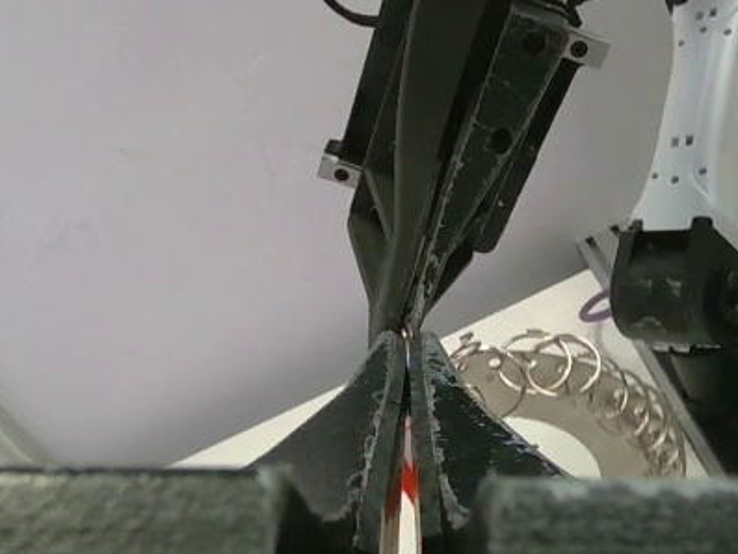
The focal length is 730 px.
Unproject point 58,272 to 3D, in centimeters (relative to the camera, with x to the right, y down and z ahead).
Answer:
(-33.7, -0.5, 81.2)

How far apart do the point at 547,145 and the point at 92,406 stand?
2.017 ft

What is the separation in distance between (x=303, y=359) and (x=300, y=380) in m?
0.029

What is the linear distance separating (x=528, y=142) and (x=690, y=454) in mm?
341

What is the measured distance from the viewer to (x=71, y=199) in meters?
0.770

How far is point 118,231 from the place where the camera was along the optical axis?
2.579ft

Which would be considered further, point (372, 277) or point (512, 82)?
point (372, 277)

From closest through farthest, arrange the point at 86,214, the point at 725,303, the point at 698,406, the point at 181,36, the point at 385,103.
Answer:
1. the point at 385,103
2. the point at 725,303
3. the point at 698,406
4. the point at 181,36
5. the point at 86,214

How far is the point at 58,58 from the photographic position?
699mm

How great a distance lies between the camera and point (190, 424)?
908mm

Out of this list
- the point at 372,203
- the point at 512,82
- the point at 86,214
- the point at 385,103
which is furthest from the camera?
the point at 86,214

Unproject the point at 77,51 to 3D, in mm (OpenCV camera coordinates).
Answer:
(-275, -213, 696)

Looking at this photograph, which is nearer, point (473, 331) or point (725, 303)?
point (725, 303)

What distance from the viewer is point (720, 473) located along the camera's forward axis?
1.562 feet

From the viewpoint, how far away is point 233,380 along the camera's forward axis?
875mm

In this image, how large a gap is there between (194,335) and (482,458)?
794mm

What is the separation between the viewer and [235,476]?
35 millimetres

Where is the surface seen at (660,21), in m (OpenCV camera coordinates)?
(0.286, -0.250, 0.689)

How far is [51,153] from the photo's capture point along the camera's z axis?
747mm

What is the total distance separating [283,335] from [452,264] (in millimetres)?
586

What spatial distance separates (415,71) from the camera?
234 millimetres

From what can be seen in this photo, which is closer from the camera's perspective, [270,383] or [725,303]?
[725,303]

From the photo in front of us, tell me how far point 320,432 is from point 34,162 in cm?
75.0
